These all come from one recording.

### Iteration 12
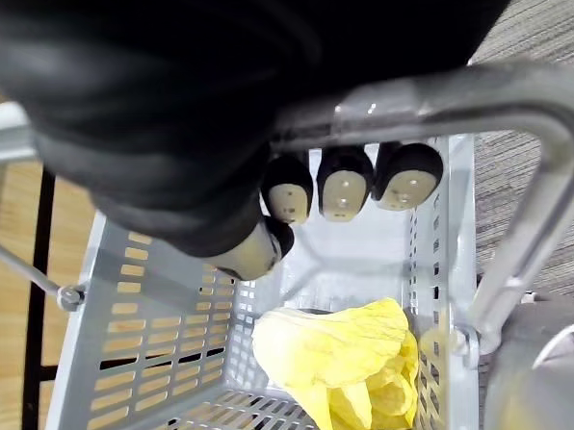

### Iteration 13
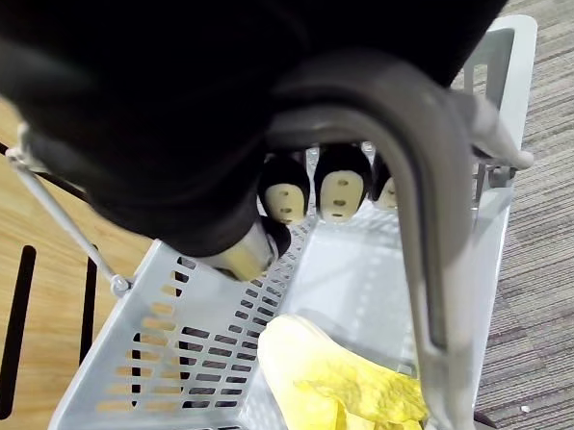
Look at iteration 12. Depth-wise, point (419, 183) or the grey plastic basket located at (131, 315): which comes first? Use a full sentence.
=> Between the grey plastic basket located at (131, 315) and point (419, 183), the nearer to the camera turns out to be point (419, 183).
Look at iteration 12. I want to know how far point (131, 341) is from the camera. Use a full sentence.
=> In camera coordinates, point (131, 341) has a depth of 23.8 cm.
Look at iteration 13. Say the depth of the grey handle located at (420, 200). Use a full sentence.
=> The grey handle located at (420, 200) sits 5.5 cm from the camera.
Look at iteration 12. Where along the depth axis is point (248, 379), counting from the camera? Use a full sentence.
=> Point (248, 379) lies at roughly 32.6 cm from the camera.
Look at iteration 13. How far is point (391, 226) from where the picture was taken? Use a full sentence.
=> Looking through the camera, point (391, 226) is about 34.6 cm away.
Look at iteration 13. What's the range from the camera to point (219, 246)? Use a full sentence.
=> From where the picture was taken, point (219, 246) is about 7.7 cm away.
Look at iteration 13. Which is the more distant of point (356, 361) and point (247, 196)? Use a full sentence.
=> Between point (356, 361) and point (247, 196), the greater distance from the camera belongs to point (356, 361).
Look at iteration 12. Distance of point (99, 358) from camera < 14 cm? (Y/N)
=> N
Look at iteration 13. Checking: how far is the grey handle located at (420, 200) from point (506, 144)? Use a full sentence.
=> The estimated distance from point (506, 144) to the grey handle located at (420, 200) is 6.9 cm.
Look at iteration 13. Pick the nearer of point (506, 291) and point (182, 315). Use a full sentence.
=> Of point (506, 291) and point (182, 315), the camera is closer to point (182, 315).
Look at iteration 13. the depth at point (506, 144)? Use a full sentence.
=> Point (506, 144) lies at roughly 9.9 cm from the camera.
